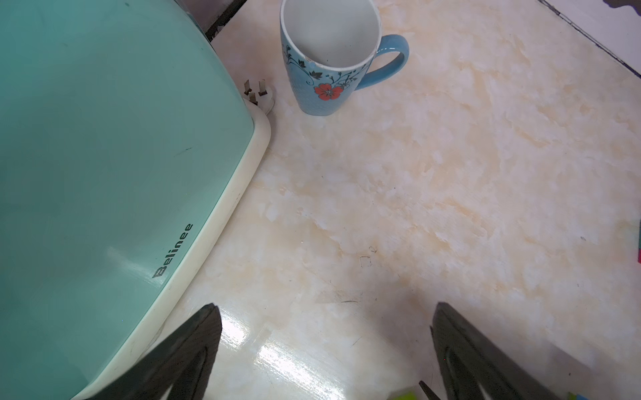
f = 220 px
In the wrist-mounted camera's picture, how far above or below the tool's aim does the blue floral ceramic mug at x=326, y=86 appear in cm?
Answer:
Up: 7.7 cm
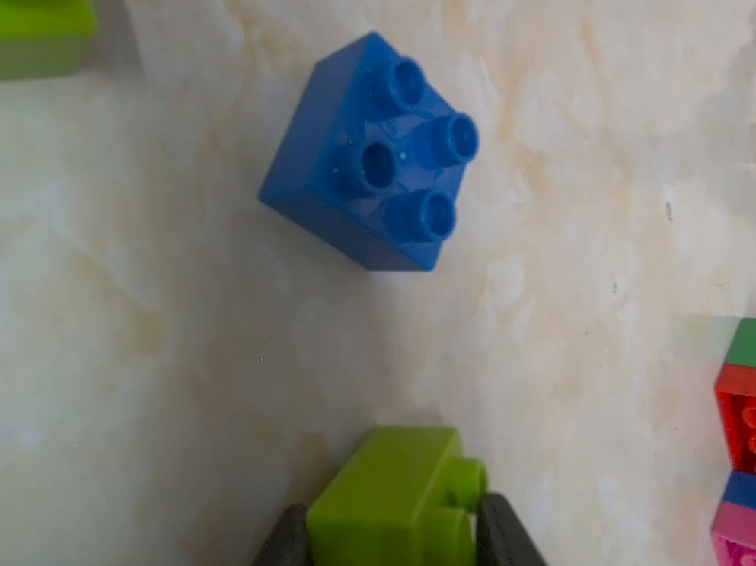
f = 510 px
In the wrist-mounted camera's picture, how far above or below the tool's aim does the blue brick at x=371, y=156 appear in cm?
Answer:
Up: 6.0 cm
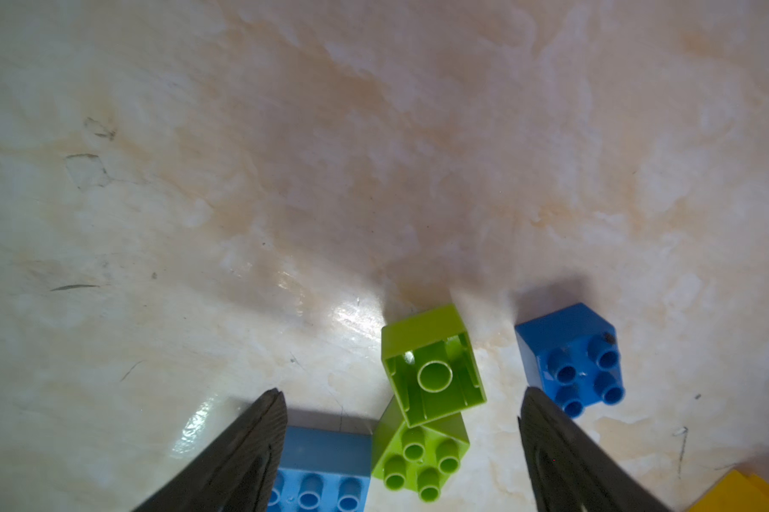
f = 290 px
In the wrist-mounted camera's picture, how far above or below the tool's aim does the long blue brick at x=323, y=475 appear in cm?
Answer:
Down: 4.6 cm
